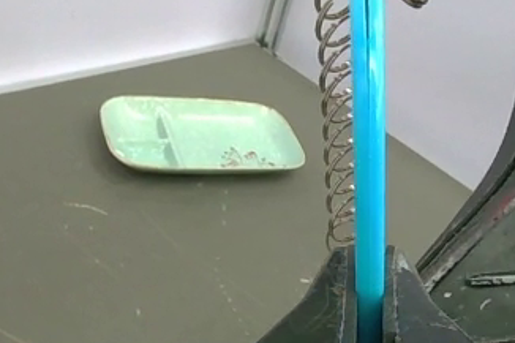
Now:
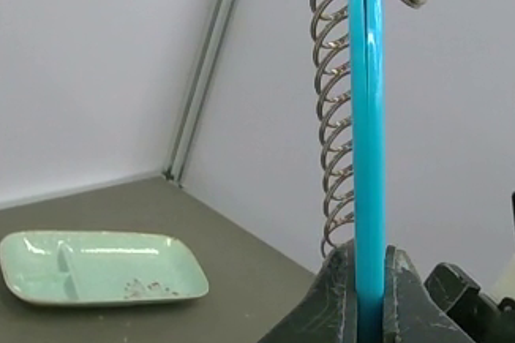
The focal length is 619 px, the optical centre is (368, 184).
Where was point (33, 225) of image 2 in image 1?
[133, 90]
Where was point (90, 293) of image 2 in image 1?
[189, 160]
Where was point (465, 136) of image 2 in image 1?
out of view
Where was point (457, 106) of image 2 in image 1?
out of view
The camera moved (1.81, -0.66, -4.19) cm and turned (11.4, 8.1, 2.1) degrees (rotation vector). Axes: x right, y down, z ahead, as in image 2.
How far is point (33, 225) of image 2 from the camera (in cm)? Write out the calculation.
Match in image 1: (133, 90)
Lens distortion: small
Without the rotation = (133, 90) rotated by (-11.4, -8.1, -2.1) degrees = (28, 223)
Disparity in x = 28 − 33 = -5 px, too small to triangulate
Depth by eye ≈ 76.8 cm
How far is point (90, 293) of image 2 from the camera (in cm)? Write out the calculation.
Match in image 1: (189, 160)
Lens distortion: small
Without the rotation = (189, 160) rotated by (-11.4, -8.1, -2.1) degrees = (87, 295)
Disparity in x = 87 − 90 = -3 px, too small to triangulate
Depth by eye ≈ 67.9 cm
